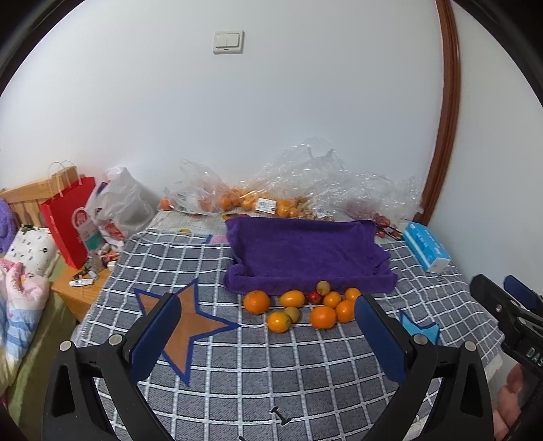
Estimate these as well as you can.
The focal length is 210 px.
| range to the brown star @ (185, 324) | 288 mm |
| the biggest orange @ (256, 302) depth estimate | 316 mm |
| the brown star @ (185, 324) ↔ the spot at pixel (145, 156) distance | 580 mm |
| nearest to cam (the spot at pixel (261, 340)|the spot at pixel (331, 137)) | The spot at pixel (261, 340) |
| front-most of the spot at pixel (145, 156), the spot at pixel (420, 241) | The spot at pixel (420, 241) |
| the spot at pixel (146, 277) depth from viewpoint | 354 mm |
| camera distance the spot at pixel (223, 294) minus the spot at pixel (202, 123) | -200 mm |
